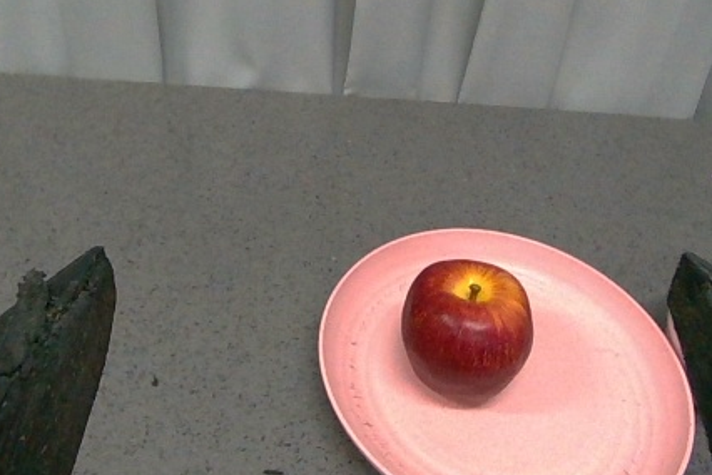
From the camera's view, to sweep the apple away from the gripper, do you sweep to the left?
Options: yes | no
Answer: no
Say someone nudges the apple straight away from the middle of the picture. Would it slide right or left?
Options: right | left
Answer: right
